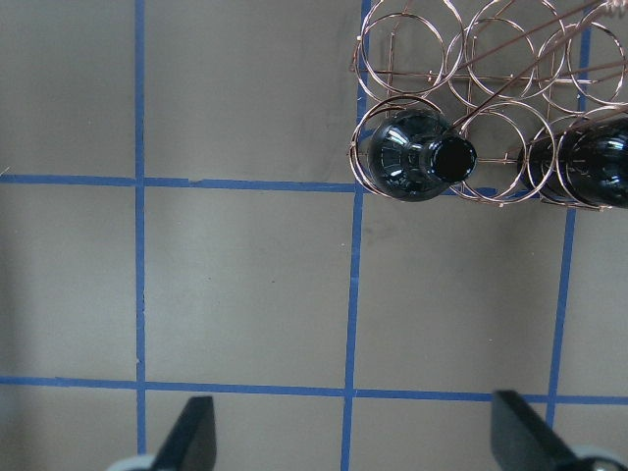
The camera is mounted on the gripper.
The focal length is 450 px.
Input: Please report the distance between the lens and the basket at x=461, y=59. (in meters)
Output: 0.45 m
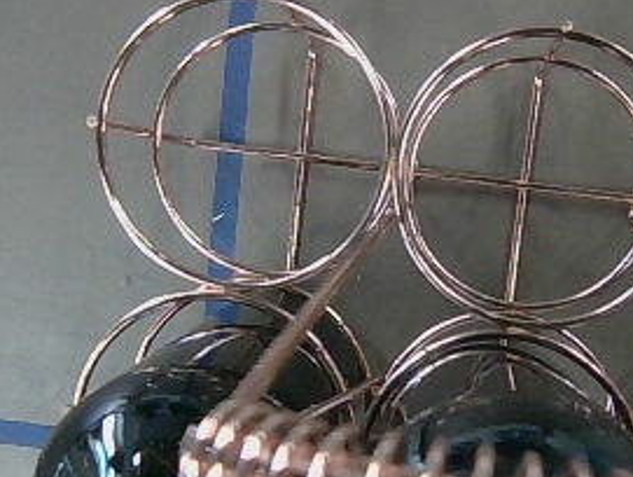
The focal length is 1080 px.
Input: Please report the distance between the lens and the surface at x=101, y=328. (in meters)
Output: 0.45 m
